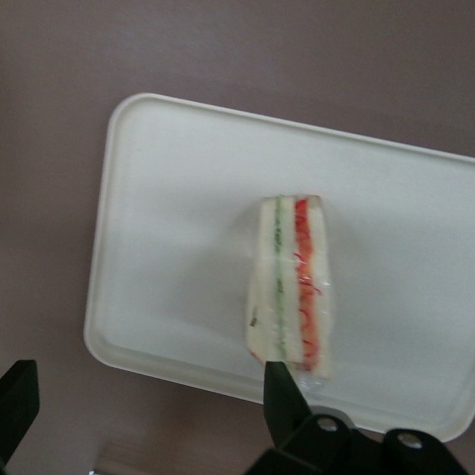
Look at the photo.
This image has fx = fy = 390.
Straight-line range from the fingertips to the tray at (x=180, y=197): 200 mm.
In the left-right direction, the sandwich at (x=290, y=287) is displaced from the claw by 92 mm to the right.
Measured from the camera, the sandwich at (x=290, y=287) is 282 mm away.
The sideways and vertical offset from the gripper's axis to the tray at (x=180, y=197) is 11 mm to the right and 62 mm up.
